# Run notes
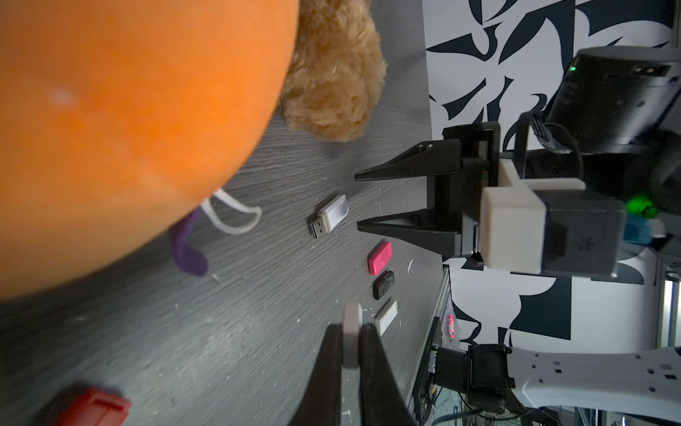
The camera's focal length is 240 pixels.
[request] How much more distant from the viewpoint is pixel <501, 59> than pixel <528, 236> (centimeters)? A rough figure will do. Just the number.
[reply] 48
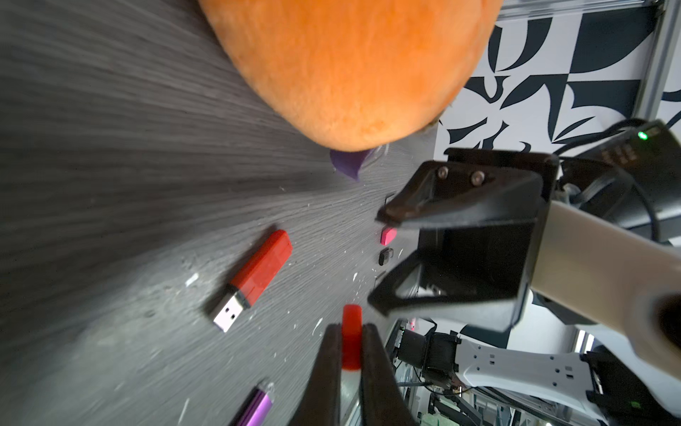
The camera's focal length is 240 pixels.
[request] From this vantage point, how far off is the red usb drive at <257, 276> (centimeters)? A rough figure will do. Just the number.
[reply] 12
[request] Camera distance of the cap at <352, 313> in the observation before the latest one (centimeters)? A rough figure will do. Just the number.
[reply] 10
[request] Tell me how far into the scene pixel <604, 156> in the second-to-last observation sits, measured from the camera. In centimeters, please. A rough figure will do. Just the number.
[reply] 18
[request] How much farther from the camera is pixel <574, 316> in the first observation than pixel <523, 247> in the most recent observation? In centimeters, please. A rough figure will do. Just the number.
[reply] 47
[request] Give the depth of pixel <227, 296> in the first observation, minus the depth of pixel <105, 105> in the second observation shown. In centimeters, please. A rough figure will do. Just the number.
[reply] 6
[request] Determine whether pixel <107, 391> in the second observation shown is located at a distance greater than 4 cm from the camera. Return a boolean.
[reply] True
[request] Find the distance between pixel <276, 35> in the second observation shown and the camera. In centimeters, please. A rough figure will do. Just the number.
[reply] 6
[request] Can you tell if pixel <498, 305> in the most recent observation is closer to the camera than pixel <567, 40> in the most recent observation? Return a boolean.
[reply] True
